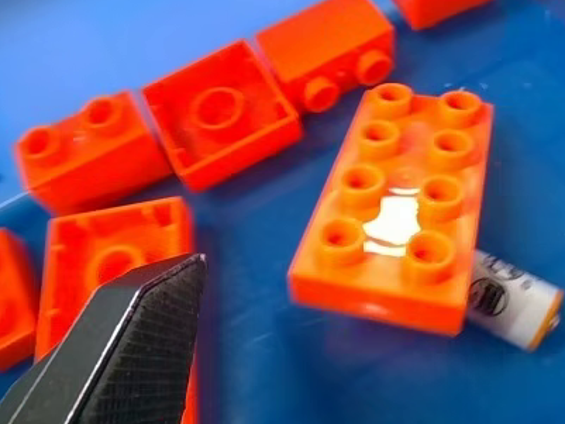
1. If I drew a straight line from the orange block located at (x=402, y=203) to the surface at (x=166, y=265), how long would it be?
About 0.049 m
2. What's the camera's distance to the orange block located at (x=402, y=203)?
About 0.114 m
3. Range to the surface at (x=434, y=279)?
About 0.100 m
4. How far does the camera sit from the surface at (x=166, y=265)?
About 0.095 m
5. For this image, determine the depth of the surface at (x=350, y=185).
About 0.118 m
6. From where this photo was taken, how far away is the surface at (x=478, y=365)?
About 0.111 m
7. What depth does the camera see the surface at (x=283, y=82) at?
About 0.140 m
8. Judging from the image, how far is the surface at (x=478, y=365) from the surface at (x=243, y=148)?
About 0.072 m
